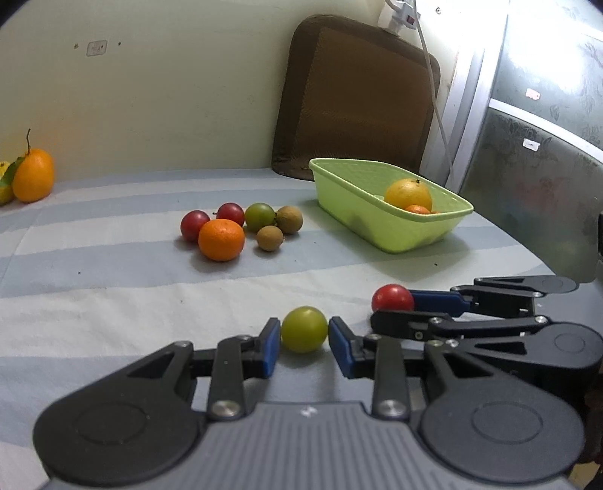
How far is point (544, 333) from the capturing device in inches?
3.97

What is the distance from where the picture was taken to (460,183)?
59.8cm

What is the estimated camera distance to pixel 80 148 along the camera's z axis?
31.1cm

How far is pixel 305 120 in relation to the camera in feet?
1.484

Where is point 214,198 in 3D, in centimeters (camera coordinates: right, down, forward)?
(-11.4, -7.4, 32.3)

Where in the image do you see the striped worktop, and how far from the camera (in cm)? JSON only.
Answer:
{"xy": [113, 309], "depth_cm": 15.5}

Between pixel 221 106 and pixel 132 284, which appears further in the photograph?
pixel 221 106

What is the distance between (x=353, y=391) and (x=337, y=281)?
0.098 m

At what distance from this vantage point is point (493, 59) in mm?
418

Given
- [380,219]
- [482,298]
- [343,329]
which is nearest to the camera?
[343,329]

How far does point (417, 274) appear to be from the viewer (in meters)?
0.258

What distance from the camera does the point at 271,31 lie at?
1.121 ft

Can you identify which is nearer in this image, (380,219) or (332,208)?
(380,219)

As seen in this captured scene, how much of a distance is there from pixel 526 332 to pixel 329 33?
48.4 centimetres

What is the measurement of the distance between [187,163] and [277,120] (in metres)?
0.170

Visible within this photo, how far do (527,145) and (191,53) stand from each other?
2.156ft

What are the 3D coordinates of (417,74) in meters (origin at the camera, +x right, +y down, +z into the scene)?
(0.232, -0.391, 0.468)

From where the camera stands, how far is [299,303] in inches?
7.83
